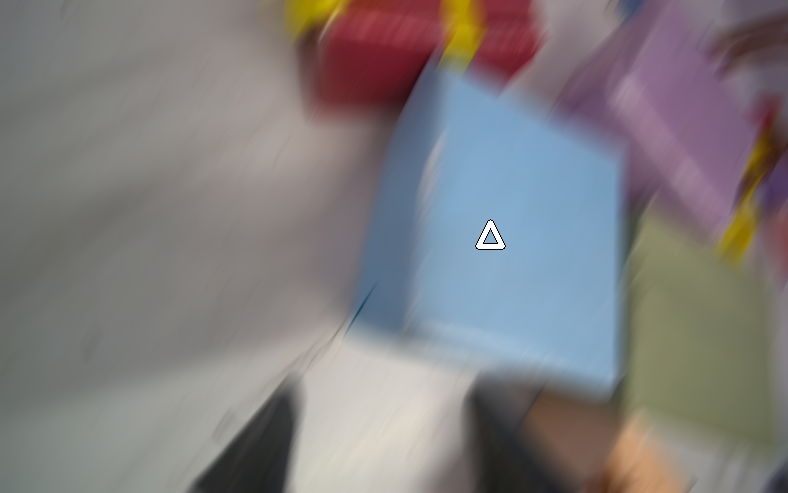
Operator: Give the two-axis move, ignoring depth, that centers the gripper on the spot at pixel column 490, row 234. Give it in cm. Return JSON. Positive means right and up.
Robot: {"right_cm": 4.8, "up_cm": 3.3}
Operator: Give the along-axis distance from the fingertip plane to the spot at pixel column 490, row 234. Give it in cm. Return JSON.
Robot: {"answer_cm": 5.4}
